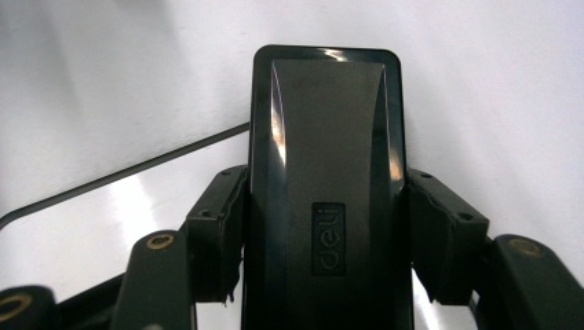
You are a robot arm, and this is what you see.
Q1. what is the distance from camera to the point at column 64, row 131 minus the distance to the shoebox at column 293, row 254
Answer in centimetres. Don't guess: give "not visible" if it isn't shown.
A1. not visible

Q2. Find a black box and give the pixel. Don't guess: give "not visible" if it isn't shown.
A2. column 328, row 186

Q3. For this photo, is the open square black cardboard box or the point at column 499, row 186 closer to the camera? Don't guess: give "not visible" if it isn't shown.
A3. not visible

